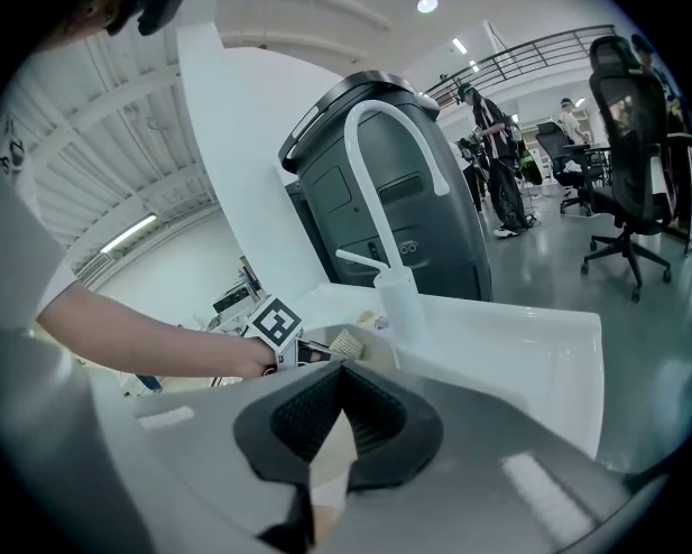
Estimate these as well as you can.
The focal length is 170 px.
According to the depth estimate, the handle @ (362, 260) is 24 cm from the camera.
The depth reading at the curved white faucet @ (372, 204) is 18 cm.
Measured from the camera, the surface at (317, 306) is 50 cm away.
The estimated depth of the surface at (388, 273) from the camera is 23 cm.
